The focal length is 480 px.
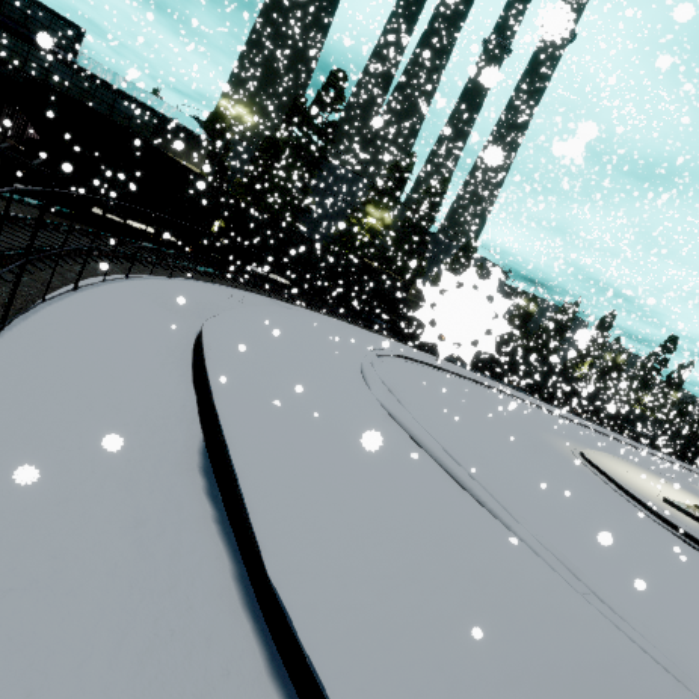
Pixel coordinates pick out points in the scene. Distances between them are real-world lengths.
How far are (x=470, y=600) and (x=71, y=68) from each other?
39.0 meters

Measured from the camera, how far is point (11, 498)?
386cm

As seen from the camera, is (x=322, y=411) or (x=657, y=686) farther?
(x=322, y=411)

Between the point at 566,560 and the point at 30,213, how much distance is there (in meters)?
19.7

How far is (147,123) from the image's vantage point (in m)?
34.9

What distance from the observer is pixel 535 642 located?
197 inches

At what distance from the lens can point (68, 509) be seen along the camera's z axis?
4.02 metres

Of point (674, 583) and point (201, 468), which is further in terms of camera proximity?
point (674, 583)

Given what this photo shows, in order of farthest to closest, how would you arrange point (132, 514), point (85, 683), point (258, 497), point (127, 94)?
point (127, 94)
point (258, 497)
point (132, 514)
point (85, 683)

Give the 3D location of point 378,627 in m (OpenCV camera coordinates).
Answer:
(0.25, 2.39, 4.09)

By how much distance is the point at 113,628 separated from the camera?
3123 mm

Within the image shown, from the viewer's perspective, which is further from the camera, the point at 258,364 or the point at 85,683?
the point at 258,364

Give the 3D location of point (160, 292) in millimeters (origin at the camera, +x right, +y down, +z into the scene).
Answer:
(-5770, -1739, 14900)

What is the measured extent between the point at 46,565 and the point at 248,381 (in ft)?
19.9

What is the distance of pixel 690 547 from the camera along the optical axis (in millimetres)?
15110

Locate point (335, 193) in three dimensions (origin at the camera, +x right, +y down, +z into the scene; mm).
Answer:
(-1424, -16410, 51646)

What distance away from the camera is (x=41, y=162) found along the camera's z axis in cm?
1849

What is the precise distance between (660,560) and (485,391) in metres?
24.0

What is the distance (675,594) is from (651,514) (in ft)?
28.1

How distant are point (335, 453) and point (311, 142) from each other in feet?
139

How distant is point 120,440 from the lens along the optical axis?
4.13 meters

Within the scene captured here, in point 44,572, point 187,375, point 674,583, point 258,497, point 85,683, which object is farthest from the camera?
point 674,583

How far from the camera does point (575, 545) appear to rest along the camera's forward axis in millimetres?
9809
